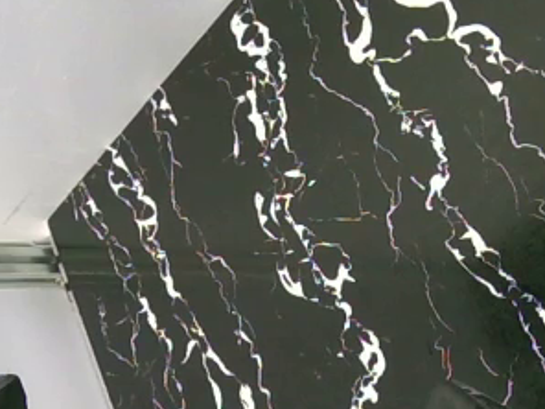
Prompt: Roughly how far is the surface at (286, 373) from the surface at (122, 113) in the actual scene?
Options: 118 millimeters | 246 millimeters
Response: 246 millimeters

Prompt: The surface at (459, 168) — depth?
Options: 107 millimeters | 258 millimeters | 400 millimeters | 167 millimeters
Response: 400 millimeters

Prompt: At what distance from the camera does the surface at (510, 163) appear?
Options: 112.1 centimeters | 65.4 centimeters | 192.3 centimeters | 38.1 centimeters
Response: 38.1 centimeters

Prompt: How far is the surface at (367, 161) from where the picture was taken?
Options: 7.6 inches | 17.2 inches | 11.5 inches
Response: 17.2 inches

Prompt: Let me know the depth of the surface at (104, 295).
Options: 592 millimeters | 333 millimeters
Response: 592 millimeters

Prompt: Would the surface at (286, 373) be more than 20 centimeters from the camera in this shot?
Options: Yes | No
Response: Yes

